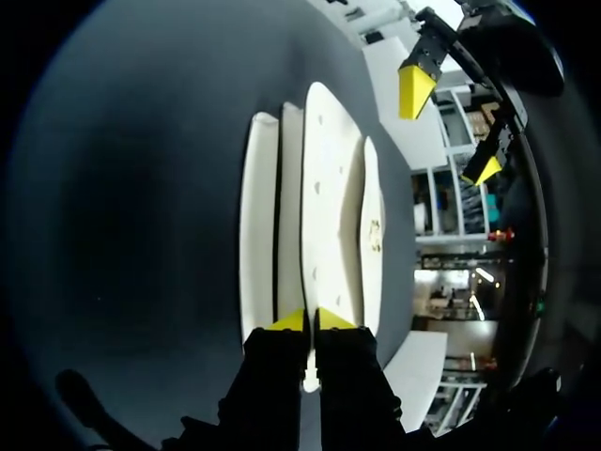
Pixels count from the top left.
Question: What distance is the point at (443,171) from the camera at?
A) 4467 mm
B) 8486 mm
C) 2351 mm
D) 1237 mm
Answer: C) 2351 mm

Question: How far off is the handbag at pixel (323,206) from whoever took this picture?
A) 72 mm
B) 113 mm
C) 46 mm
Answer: B) 113 mm

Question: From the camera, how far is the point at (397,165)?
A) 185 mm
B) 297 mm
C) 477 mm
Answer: C) 477 mm

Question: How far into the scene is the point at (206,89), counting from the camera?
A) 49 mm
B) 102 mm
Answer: B) 102 mm

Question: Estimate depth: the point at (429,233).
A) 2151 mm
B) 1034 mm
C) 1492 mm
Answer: A) 2151 mm

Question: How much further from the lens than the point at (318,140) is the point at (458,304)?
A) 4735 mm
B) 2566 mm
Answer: B) 2566 mm

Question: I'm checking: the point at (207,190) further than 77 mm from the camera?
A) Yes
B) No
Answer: A) Yes

